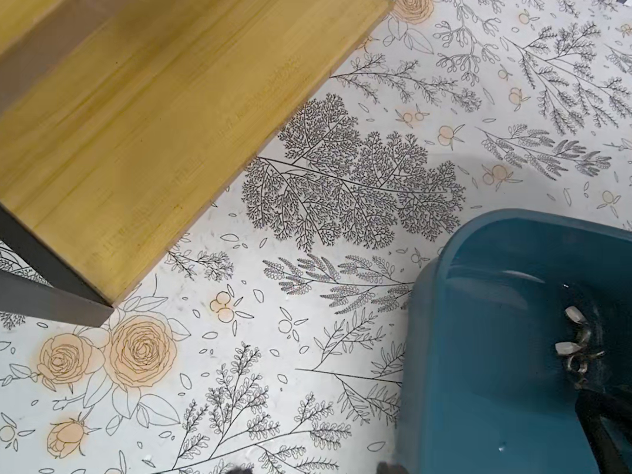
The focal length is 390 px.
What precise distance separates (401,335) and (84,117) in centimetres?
23.1

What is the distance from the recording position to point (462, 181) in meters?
0.286

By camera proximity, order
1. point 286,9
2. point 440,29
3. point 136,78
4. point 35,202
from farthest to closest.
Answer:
point 440,29 > point 286,9 > point 136,78 > point 35,202

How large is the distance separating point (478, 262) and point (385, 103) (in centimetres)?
12.3

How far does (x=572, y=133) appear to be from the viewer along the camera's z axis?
311 millimetres

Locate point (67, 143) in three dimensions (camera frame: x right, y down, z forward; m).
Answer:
(-0.147, -0.051, 0.234)

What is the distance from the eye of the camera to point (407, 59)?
0.300m

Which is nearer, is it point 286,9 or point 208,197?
point 208,197

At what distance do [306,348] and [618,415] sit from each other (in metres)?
0.165

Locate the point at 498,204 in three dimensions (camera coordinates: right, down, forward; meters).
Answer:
(0.129, -0.021, 0.286)

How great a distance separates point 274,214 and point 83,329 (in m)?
0.128

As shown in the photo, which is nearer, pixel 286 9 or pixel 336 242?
pixel 336 242

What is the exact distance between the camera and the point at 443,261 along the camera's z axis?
19.8 centimetres

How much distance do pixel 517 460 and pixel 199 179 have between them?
25.6 cm

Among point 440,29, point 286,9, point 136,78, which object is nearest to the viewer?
point 136,78

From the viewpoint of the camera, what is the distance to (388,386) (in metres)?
0.244

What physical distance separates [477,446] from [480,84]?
23.8 cm

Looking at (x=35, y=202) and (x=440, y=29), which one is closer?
(x=35, y=202)

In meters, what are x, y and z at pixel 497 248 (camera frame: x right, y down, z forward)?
(0.114, 0.008, 0.251)

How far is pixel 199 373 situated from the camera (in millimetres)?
227

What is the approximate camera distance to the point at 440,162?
0.286m

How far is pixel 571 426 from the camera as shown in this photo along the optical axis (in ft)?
0.836

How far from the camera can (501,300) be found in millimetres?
266
